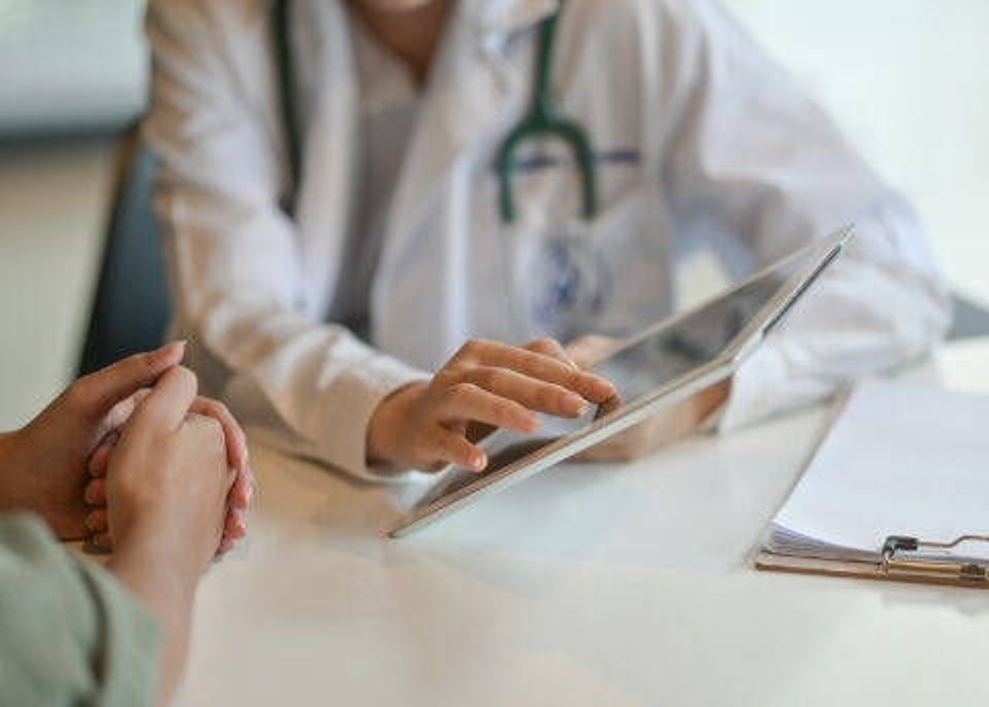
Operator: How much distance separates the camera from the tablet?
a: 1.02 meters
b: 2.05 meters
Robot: a
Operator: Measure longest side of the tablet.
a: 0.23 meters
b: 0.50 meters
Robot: a
